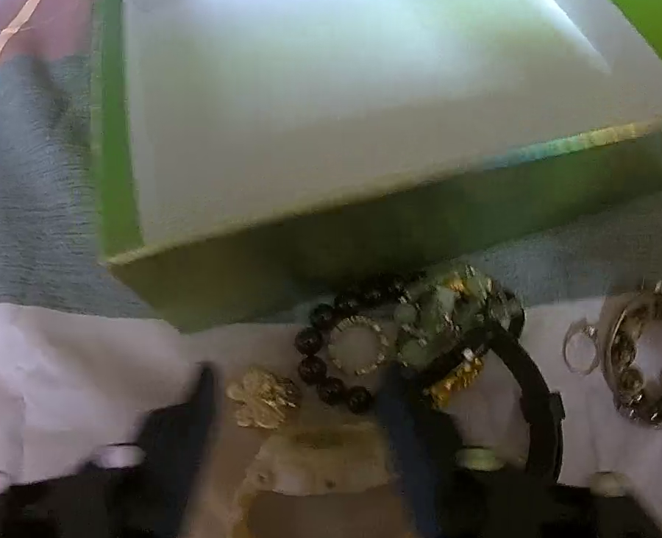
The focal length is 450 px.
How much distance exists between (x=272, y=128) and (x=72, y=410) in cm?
14.5

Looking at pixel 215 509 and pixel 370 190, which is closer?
pixel 370 190

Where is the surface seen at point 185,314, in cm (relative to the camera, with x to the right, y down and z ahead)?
(-4.6, 1.5, 13.9)

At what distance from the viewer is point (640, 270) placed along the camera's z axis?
0.576 feet

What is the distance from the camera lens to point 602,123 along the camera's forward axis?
0.205 meters

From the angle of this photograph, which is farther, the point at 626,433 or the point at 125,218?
the point at 626,433

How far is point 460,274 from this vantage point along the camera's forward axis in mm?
163

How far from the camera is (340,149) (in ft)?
0.625

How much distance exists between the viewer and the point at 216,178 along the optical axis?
0.183 m

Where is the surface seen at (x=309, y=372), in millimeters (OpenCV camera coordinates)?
(-7, 36, 155)

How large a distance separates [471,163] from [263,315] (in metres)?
0.093

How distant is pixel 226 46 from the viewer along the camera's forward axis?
212mm

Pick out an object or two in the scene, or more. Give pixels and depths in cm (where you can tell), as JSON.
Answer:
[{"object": "grey bead bracelet", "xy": [656, 358]}, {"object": "dark bead bracelet", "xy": [332, 335]}, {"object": "pale yellow watch", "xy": [316, 526], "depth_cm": 13.7}, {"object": "black strap", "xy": [538, 402], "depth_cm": 14.3}, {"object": "gold brooch", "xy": [262, 395], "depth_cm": 14.7}]

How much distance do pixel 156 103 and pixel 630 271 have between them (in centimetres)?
23.8

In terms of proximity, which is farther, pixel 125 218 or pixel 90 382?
pixel 90 382

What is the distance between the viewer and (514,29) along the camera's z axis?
0.749 feet

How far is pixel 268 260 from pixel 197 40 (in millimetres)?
164

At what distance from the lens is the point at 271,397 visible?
5.80 inches
